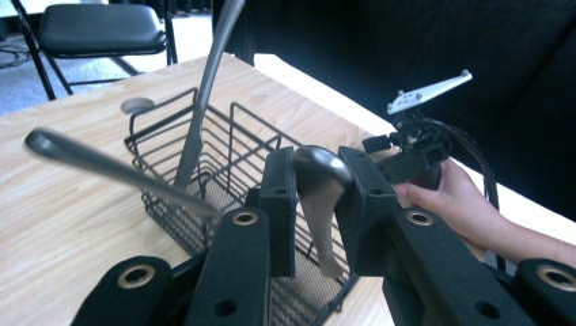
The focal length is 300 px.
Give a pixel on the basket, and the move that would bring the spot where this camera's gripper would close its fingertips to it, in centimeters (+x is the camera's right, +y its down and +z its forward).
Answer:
(204, 169), offset (-11.9, 0.0, 27.4)

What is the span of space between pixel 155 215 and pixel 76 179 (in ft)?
0.372

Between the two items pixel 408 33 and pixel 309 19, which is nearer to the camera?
pixel 408 33

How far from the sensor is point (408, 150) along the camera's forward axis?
35.0 centimetres

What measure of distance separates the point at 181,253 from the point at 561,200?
127.6 centimetres

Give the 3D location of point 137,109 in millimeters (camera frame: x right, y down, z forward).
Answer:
(-234, -84, 458)

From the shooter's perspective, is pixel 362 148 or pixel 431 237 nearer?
pixel 431 237

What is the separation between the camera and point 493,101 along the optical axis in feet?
3.331

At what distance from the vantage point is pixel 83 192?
0.336 meters

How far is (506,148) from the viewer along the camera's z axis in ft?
3.456

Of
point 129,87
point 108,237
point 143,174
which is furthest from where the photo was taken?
point 129,87

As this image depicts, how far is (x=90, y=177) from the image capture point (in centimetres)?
35.3

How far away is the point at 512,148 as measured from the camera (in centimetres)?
103.8

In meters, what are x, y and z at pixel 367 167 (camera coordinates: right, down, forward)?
(0.024, 0.001, 0.090)

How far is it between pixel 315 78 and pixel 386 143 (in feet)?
3.796

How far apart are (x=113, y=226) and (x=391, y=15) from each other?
1.186 meters

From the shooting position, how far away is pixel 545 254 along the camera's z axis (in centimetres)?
31.1

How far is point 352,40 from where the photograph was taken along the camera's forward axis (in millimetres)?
1283
